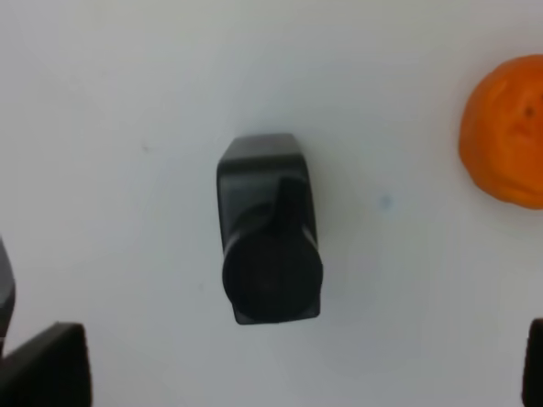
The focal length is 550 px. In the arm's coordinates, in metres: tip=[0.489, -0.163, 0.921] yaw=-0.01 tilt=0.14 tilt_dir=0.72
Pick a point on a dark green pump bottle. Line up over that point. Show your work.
Dark green pump bottle: at (271, 234)
Going straight down, the gripper lands at: (289, 254)
Offset right in the picture ≈ -0.005 m
Offset up in the picture ≈ 0.006 m
Picture right, in the arm's axes = (cos(yaw), sin(yaw)) = (cos(-0.01), sin(-0.01)) = (1.000, -0.010)
Picture up, in the arm's axes = (-sin(yaw), cos(yaw)) = (0.010, 1.000)
Move = offset right × picture right + offset up × picture up = -0.005 × (1.000, -0.010) + 0.006 × (0.010, 1.000) = (-0.005, 0.006) m
Target = tip + move = (0.489, -0.163) + (-0.005, 0.006) = (0.484, -0.157) m
Length of the move = √((-0.005)² + 0.006²) = 0.008 m
Lined up before the move (within 0.02 m)? 0.008 < 0.02, so yes
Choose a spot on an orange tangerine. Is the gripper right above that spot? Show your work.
Orange tangerine: at (525, 131)
Going straight down, the gripper lands at: (289, 254)
Offset right in the picture ≈ 0.114 m
Offset up in the picture ≈ 0.024 m
Picture right, in the arm's axes = (cos(yaw), sin(yaw)) = (cos(-0.01), sin(-0.01)) = (1.000, -0.010)
Picture up, in the arm's axes = (-sin(yaw), cos(yaw)) = (0.010, 1.000)
Move = offset right × picture right + offset up × picture up = 0.114 × (1.000, -0.010) + 0.024 × (0.010, 1.000) = (0.114, 0.023) m
Target = tip + move = (0.489, -0.163) + (0.114, 0.023) = (0.603, -0.140) m
Length of the move = √(0.114² + 0.023²) = 0.116 m
Lined up (within 0.02 m)? 0.116 ≥ 0.02, so no
